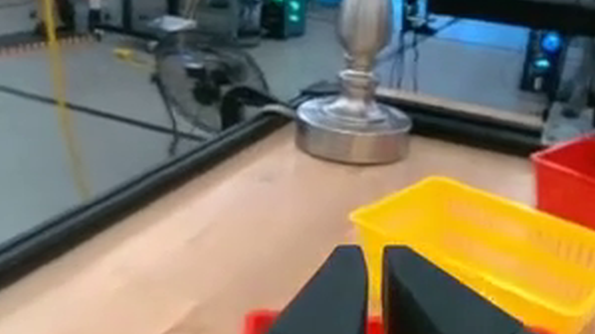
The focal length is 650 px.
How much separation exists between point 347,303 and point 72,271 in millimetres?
412

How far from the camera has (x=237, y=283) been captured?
456mm

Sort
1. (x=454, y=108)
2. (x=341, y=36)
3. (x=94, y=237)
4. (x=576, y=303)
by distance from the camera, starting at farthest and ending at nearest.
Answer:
1. (x=454, y=108)
2. (x=341, y=36)
3. (x=94, y=237)
4. (x=576, y=303)

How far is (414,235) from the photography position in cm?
49.3

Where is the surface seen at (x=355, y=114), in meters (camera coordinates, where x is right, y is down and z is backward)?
(0.063, -0.058, -0.705)

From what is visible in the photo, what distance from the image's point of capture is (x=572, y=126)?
2.523 feet

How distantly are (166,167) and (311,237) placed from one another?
16.5 cm

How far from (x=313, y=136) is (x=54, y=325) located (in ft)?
1.191

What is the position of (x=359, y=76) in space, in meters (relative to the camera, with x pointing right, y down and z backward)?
(0.067, -0.098, -0.695)

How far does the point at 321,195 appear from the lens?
60.4 centimetres

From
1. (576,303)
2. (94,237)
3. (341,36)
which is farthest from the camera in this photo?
(341,36)

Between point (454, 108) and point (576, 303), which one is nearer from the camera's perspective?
point (576, 303)

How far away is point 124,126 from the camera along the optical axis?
3181 mm

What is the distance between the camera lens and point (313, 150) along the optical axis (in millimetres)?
697

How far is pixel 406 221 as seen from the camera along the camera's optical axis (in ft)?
1.584

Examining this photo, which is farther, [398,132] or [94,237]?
[398,132]

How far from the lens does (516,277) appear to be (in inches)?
18.45

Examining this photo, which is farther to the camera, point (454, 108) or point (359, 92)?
point (454, 108)

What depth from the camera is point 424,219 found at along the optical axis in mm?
499

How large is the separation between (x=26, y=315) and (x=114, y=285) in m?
0.059

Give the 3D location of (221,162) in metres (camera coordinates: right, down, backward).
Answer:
(-0.078, -0.005, -0.666)

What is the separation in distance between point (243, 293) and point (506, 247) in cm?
19.4

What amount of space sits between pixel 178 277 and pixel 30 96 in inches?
132.76
